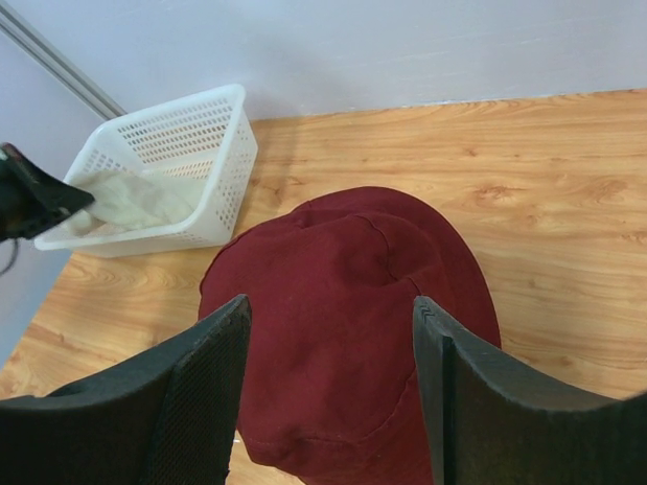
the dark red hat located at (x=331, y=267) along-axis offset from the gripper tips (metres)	0.06
